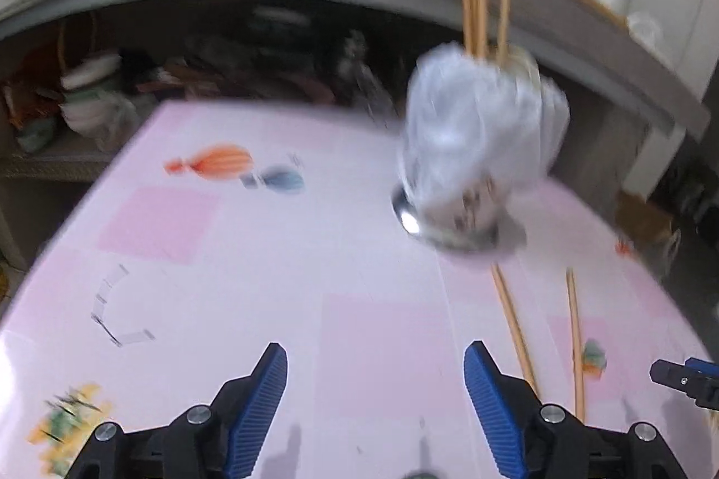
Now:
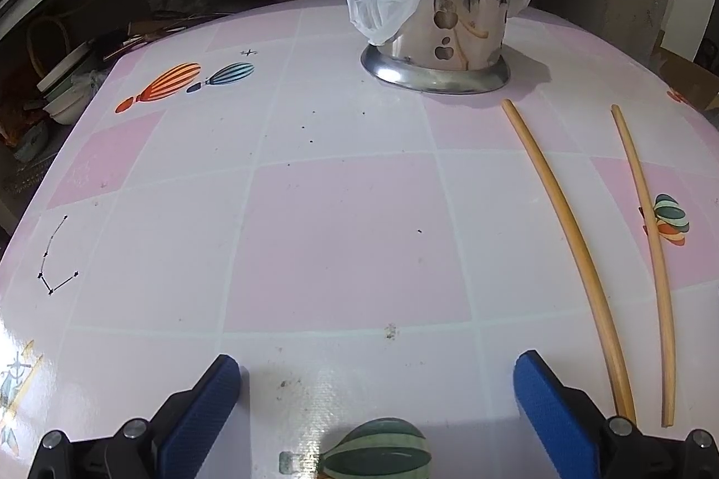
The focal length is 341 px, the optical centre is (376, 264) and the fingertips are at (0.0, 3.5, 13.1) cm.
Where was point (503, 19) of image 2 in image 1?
[509, 192]
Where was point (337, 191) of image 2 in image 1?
[383, 326]
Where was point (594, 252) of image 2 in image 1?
[538, 385]
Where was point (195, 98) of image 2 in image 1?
[252, 196]
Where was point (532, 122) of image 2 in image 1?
[510, 285]
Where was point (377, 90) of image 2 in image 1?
[406, 240]
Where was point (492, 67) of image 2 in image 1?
[487, 231]
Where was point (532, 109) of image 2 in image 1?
[511, 273]
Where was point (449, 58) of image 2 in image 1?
[462, 226]
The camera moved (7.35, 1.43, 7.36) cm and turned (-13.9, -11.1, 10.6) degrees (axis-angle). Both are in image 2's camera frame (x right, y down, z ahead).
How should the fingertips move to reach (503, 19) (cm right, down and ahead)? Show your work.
Same point in image 1: (509, 192)
Lens distortion: too large to triangulate
Depth ≈ 18.4 cm
Right of the camera ≈ 9.1 cm
Down from the camera ≈ -17.5 cm
Offset = (right, down, depth) - fingertips = (9.1, -17.5, 18.4) - (0.0, 3.5, 13.1) = (9.1, -21.0, 5.3) cm
Would closing now pinch that exact spot? no
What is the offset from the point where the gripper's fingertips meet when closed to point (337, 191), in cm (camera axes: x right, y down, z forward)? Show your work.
Same point in image 1: (383, 326)
Lens distortion: small
With the camera's turn undone = (383, 326) rotated by (13.9, 11.1, -10.6) degrees = (453, 235)
Shift in x = 453 - 337 = 116 px
Pixels from centre = 453 - 376 = 77 px
Depth = (focal length * move right - pixels from centre * move ahead) / shift = (341 * 7.35 - 77 * 7.36) / 116 = (2506.35 - 566.72) / 116 = 1939.63 / 116 = 16.7 cm
Right of the camera = (x - centre x) * depth / focal length = (337 - 376) * 16.7 / 341 = -1.9 cm
Down from the camera = (y - centre y) * depth / focal length = (191 - 264) * 16.7 / 341 = -3.6 cm
Offset = (right, down, depth) - fingertips = (-1.9, -3.6, 16.7) - (0.0, 3.5, 13.1) = (-1.9, -7.1, 3.6) cm
Would closing now pinch that exact spot? no
